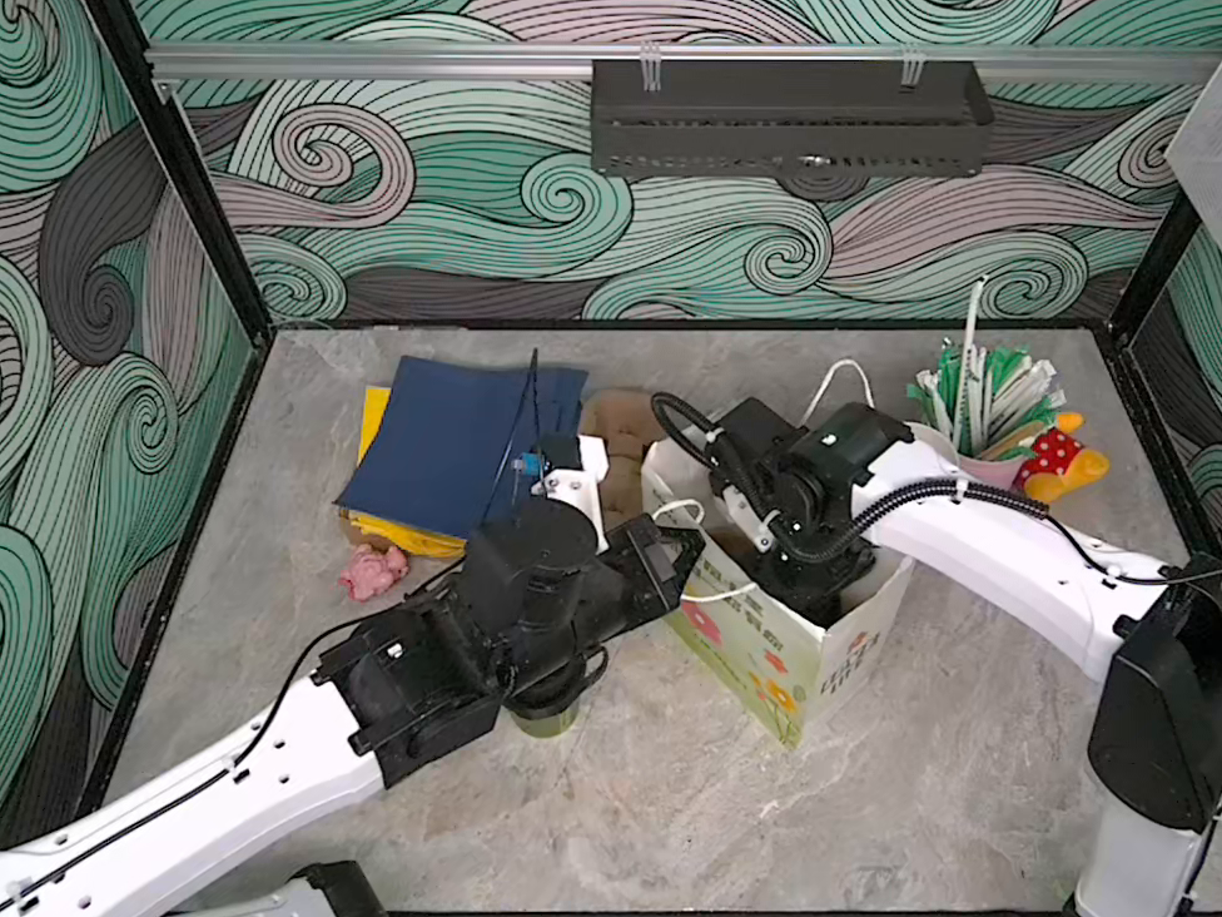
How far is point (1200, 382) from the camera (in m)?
1.116
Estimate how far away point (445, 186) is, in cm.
111.7
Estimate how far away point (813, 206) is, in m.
1.147
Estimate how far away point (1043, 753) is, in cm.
86.6
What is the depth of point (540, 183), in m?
1.119
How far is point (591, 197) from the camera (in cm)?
113.0
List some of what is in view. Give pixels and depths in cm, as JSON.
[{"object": "green paper coffee cup", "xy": [562, 722], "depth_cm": 84.6}, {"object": "red yellow plush toy", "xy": [1059, 464], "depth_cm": 102.2}, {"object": "wrapped straws bundle", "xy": [985, 398], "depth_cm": 93.7}]
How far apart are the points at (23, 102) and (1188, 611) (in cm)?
99.5
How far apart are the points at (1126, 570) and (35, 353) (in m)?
0.904
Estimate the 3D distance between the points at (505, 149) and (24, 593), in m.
0.666
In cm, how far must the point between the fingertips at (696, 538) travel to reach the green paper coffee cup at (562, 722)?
27.0
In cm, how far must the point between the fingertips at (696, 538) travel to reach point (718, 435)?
8.2
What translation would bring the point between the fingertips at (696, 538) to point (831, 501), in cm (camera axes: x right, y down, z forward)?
8.5, -3.8, -9.4
